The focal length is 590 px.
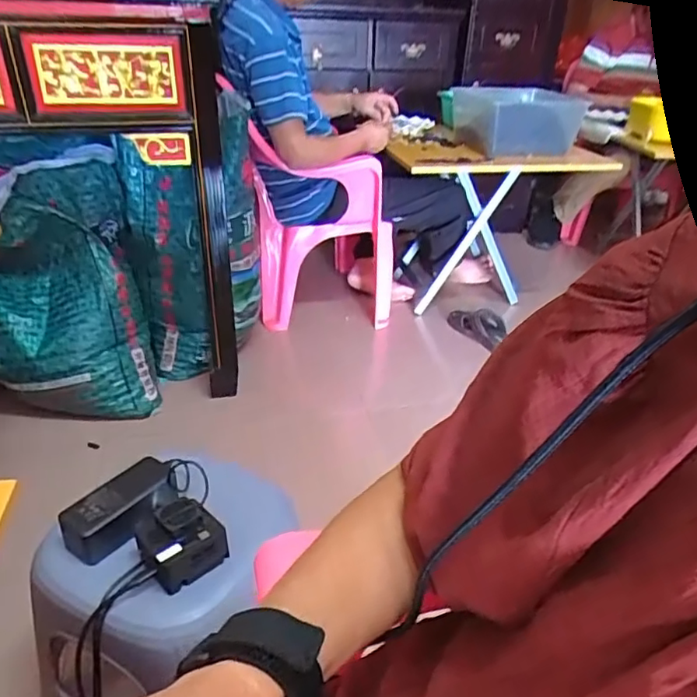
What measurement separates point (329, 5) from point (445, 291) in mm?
922

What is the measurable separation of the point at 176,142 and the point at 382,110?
724 millimetres

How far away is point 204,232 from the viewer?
1345mm

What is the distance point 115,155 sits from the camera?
1.29 m

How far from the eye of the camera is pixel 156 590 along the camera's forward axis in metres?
0.63

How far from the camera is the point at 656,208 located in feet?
8.37

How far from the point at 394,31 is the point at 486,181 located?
0.93 m

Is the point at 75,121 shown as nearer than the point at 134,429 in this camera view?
Yes

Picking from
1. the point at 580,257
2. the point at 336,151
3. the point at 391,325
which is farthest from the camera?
the point at 580,257

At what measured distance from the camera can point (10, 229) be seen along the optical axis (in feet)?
4.04

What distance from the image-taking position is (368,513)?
13.86 inches

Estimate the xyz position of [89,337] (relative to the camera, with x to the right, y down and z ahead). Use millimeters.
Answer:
(-569, -23, 1289)

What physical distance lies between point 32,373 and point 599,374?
48.84 inches

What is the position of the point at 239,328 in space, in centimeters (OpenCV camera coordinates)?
(-28.6, -5.2, 154.6)

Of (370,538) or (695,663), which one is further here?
(370,538)

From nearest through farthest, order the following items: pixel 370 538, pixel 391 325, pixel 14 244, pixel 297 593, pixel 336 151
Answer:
1. pixel 297 593
2. pixel 370 538
3. pixel 14 244
4. pixel 336 151
5. pixel 391 325

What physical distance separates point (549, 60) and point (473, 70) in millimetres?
412

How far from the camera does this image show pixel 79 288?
4.324 feet

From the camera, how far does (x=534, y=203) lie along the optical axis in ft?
8.32

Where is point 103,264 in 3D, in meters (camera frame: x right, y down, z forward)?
(-0.551, -0.188, 1.321)

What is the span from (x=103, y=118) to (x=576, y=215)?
1.89 m

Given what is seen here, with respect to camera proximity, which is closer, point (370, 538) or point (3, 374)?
point (370, 538)

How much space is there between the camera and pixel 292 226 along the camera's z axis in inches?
65.73
